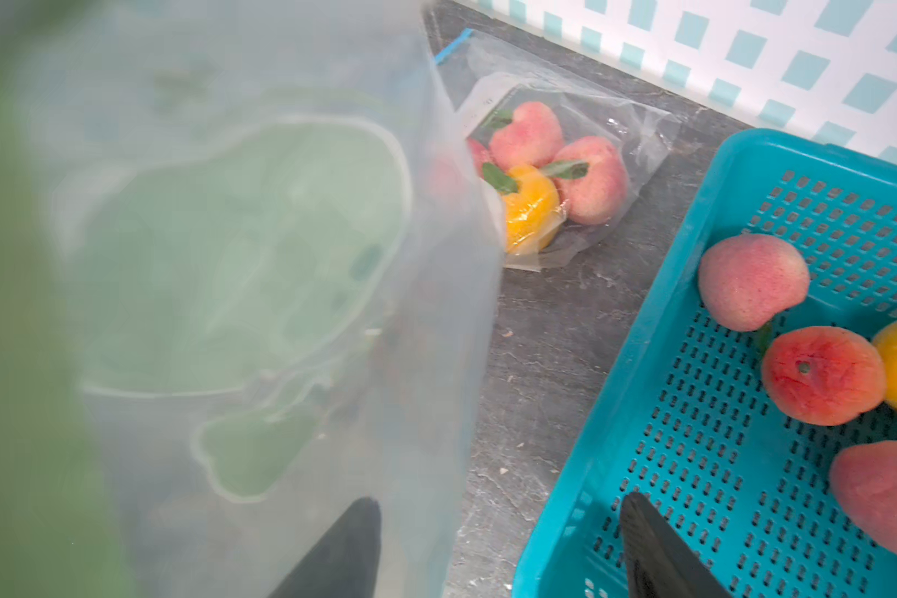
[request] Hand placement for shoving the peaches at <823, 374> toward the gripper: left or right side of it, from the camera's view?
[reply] right
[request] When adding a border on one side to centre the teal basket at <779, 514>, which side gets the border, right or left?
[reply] right
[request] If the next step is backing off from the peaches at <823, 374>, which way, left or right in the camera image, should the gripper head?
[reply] left
